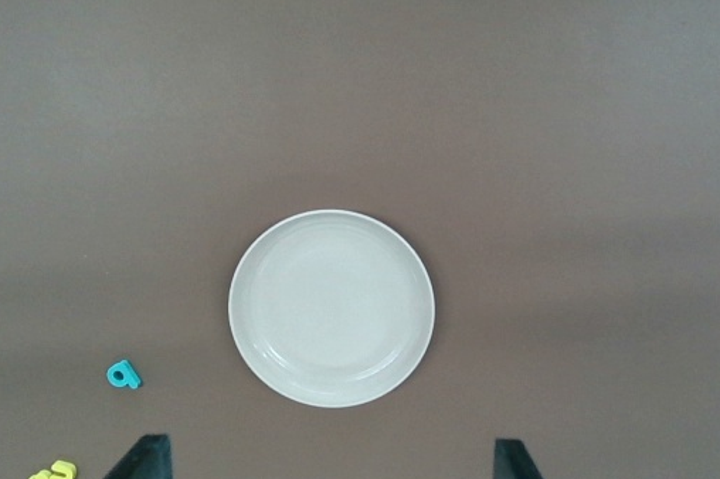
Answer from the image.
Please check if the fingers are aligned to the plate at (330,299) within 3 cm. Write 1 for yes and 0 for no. 0
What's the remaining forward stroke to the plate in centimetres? 38 cm
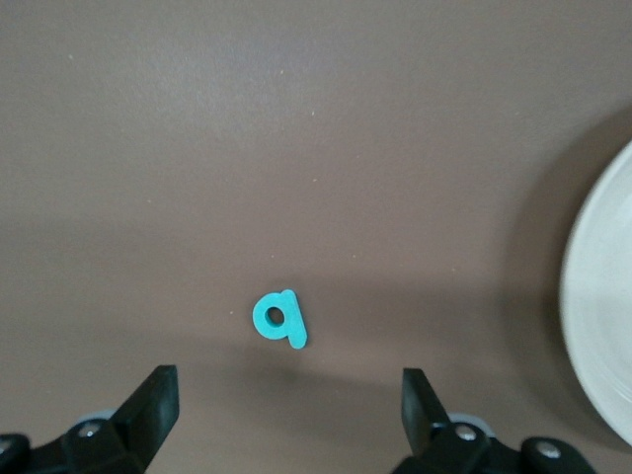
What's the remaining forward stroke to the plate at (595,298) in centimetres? 3 cm
